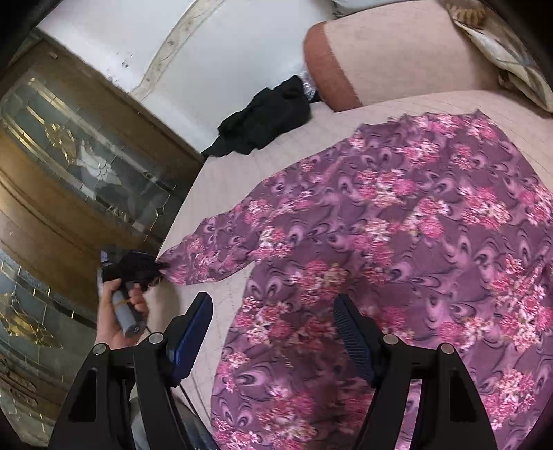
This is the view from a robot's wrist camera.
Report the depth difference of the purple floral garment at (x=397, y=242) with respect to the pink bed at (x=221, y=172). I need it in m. -0.402 m
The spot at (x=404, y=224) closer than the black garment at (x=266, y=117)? yes
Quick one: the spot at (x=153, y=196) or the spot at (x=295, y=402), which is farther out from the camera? the spot at (x=153, y=196)
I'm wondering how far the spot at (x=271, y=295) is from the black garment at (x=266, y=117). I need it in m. 0.411 m
